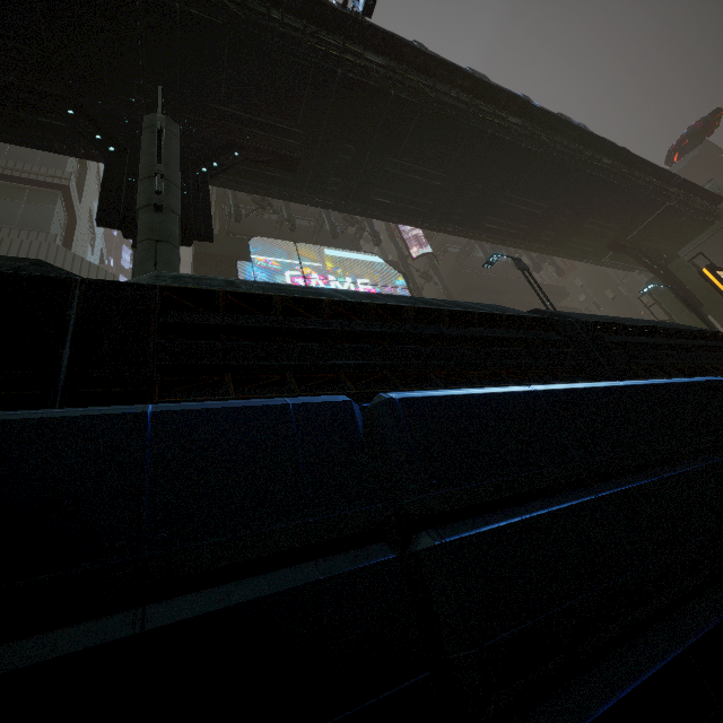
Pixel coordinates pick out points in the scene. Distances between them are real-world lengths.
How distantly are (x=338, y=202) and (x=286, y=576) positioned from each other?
1428cm

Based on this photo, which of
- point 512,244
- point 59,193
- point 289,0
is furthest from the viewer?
point 59,193

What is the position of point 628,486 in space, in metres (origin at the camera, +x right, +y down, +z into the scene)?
(2.21, 1.03, 2.99)

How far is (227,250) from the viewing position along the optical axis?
17.9 m

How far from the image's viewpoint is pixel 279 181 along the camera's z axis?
41.8 ft

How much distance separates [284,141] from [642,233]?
68.6 ft

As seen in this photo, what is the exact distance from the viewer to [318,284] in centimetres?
1867

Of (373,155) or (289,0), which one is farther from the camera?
(373,155)

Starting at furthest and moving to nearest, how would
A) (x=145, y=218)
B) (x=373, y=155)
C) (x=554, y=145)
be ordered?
(x=554, y=145)
(x=373, y=155)
(x=145, y=218)

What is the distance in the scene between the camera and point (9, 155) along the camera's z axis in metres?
22.5

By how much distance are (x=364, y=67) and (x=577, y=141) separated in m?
10.4

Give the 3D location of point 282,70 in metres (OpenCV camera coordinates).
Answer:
(-2.20, -8.13, 10.11)

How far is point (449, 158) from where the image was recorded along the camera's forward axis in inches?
540

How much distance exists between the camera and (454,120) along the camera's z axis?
41.2 feet

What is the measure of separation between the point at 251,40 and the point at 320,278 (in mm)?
10417

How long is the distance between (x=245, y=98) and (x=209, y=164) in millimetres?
2474

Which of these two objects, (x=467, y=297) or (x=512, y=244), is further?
(x=467, y=297)

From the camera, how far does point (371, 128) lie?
12.0m

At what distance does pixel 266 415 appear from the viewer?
210 cm

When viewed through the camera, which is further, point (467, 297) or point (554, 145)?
point (467, 297)

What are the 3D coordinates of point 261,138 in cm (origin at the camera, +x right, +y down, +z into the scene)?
(-311, -695, 1126)

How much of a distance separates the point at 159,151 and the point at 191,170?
96.9 inches

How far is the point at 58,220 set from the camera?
72.6 feet
